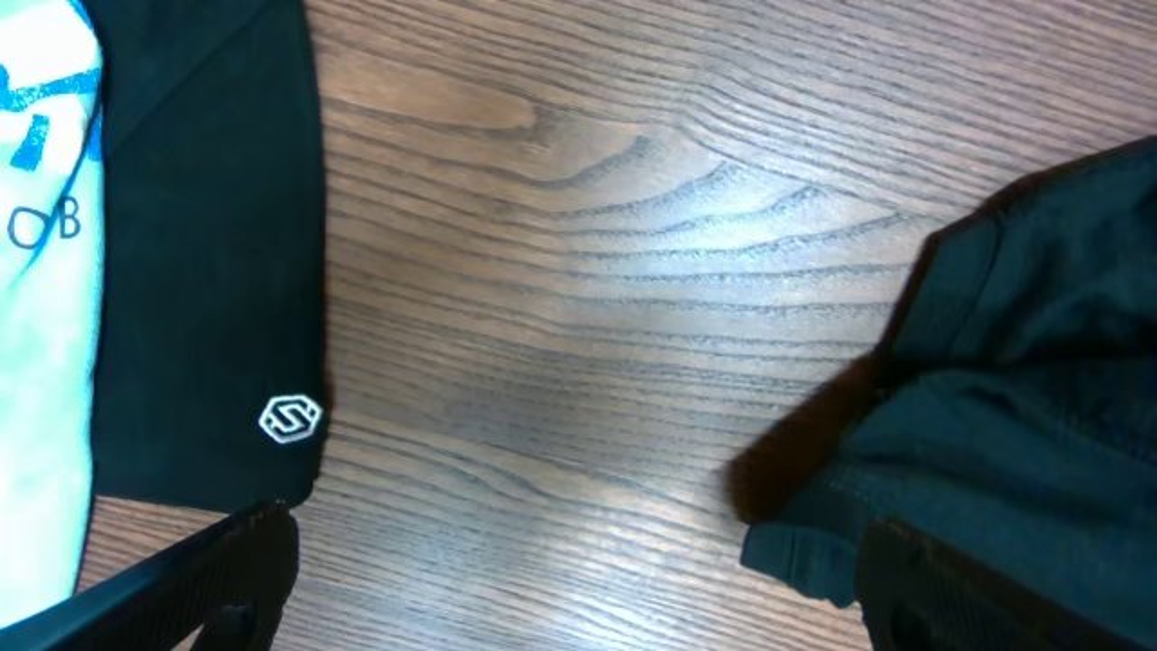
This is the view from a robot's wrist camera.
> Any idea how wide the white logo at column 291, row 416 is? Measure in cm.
1.8 centimetres
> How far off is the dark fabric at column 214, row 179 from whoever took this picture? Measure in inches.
7.8 inches
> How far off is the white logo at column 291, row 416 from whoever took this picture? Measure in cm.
20.2 centimetres
